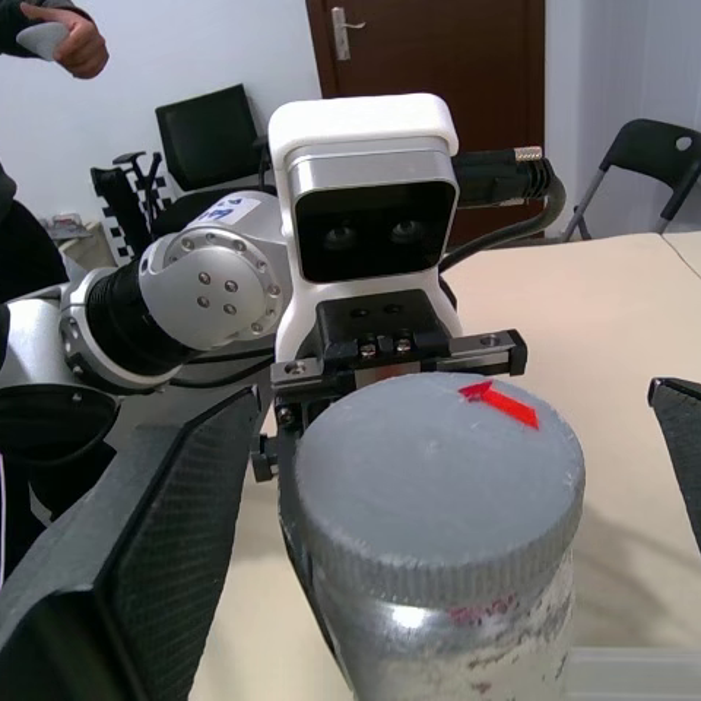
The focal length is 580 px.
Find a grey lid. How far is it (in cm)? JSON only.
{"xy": [440, 503], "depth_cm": 8.6}
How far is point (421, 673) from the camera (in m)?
0.087
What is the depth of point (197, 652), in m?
0.075
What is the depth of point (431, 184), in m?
0.140
